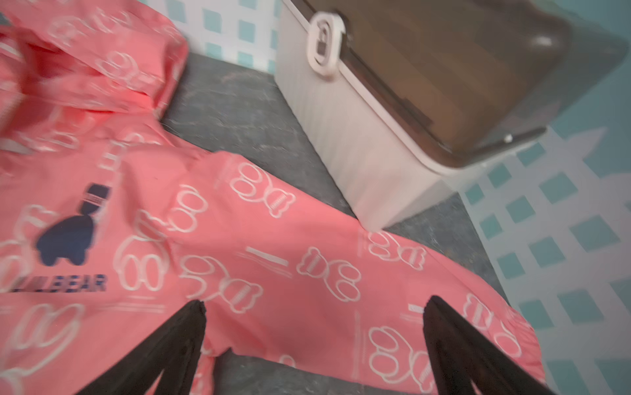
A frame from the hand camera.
### What distance separates point (519, 227) from the camera? Round it.
0.32 meters

### How far from the camera would you say point (135, 288) is? Round it.
0.17 meters

### distance from point (429, 172) to point (519, 227)? Round it.
0.26 meters

### Along the viewing direction, how far away is point (429, 172)? Round it.
0.18 meters

### How far away from the viewer does point (546, 340) sit? Round it.
0.27 meters

### I'd like to know how much farther point (54, 384) is than point (159, 364) from where the camera is. Round it.
0.07 meters

### What's the z-distance of point (60, 234) from the camera? Round it.
0.18 meters

